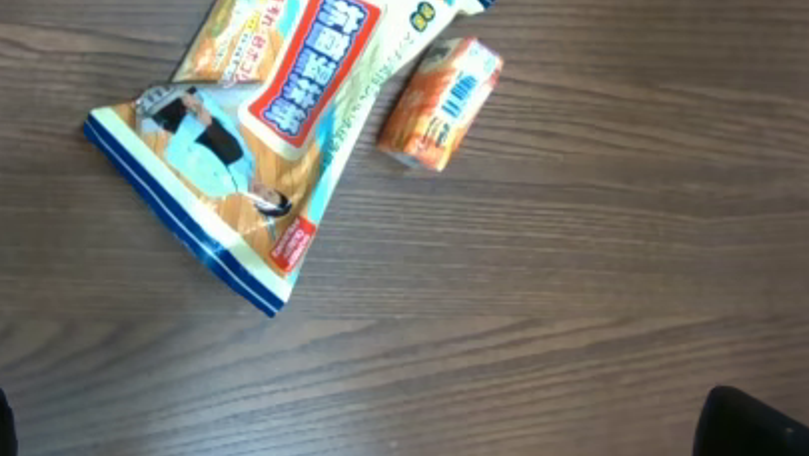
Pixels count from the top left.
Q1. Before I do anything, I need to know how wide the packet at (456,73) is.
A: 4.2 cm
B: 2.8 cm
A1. A: 4.2 cm

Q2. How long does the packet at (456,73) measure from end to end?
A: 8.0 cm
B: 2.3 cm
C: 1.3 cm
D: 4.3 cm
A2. A: 8.0 cm

